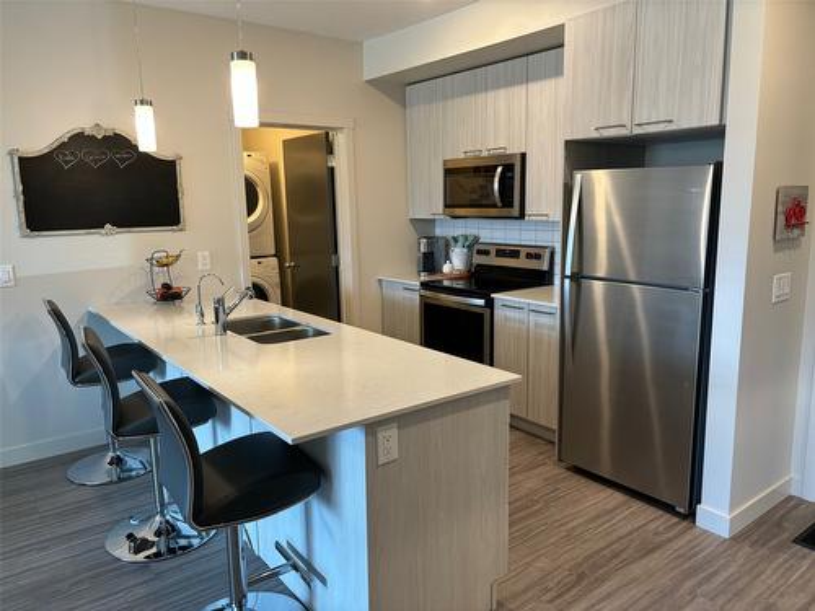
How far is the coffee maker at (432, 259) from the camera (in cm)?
509.8
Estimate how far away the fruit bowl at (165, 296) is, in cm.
377.3
